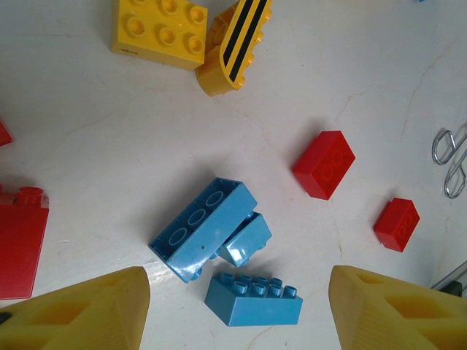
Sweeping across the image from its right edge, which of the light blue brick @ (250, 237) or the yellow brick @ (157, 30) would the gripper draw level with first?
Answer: the light blue brick
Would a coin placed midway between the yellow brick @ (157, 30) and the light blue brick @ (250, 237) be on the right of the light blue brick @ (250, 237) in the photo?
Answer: no
